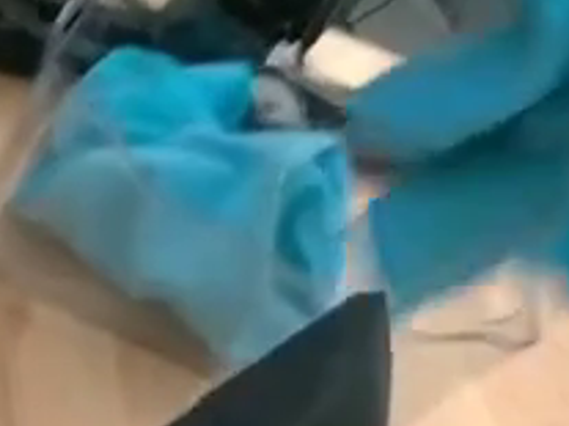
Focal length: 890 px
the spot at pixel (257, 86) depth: 21in
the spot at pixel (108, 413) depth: 15in
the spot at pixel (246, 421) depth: 3in
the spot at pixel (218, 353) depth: 17in
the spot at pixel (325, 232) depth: 16in
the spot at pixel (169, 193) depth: 15in
